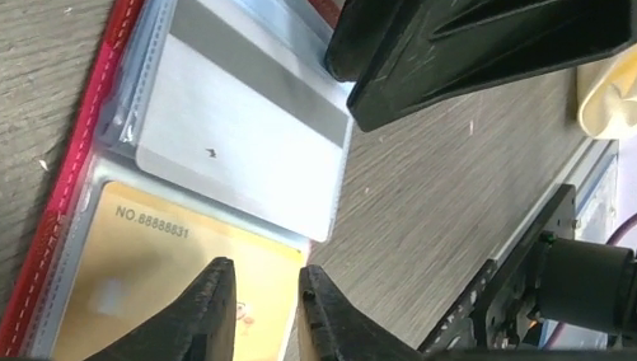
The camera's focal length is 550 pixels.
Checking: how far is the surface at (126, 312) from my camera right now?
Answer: 13.8 cm
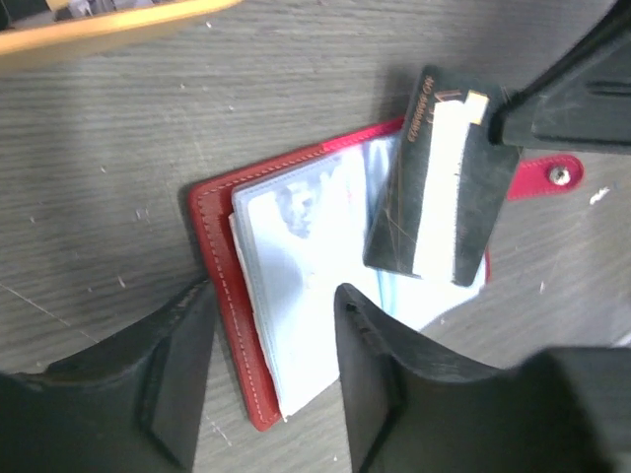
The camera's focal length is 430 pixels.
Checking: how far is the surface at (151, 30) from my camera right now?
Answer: 9.6 cm
